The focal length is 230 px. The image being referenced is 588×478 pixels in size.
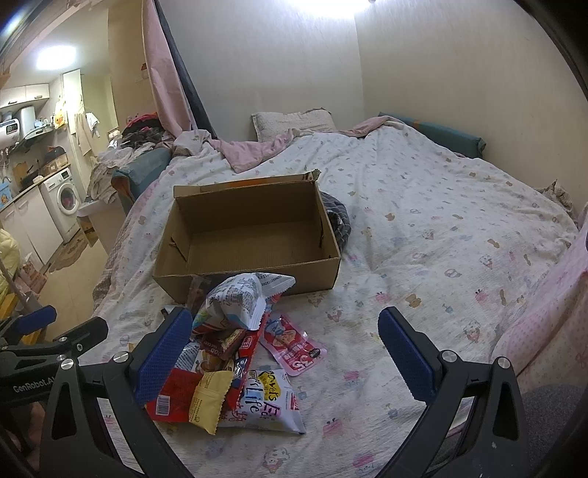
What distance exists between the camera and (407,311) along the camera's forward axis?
0.933 ft

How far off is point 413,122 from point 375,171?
0.79 meters

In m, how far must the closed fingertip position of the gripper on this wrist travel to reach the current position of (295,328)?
0.20

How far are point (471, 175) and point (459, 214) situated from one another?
1.402 feet

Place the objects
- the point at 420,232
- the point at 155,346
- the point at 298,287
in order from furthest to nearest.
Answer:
the point at 420,232
the point at 298,287
the point at 155,346

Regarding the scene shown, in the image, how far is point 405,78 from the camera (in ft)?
3.44

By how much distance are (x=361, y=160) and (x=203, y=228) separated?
688mm

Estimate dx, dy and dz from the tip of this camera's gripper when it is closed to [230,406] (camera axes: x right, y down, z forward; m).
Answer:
(-0.044, 0.093, 0.014)

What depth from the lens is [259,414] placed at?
172 mm

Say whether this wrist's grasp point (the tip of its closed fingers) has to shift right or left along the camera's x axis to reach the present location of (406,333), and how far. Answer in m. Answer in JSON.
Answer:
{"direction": "right", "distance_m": 0.050}

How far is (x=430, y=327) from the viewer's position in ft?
0.80

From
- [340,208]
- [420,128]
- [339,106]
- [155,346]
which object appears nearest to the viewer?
[155,346]

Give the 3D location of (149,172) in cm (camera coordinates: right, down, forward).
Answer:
(-47.3, -25.3, 66.3)

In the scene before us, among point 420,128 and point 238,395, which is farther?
point 420,128

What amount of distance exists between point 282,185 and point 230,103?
1511mm

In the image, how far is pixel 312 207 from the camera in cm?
45.9

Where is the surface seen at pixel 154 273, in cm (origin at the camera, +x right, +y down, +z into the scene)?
(-19.9, 4.4, 30.2)

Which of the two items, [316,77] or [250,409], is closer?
[250,409]

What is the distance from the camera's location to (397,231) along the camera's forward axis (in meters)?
0.44

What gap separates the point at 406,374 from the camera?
7.3 cm

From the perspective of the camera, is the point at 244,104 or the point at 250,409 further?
the point at 244,104

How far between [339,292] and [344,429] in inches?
8.91

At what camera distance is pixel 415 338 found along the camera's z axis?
76mm

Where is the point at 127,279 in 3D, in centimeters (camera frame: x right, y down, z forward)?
(-35.6, 8.0, 41.9)

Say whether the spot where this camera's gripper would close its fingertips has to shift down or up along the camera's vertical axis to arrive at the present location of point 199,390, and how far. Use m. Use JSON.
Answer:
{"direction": "down", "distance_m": 0.092}

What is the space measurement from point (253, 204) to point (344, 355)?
32.2cm

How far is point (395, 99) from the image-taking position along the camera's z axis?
1.24 metres
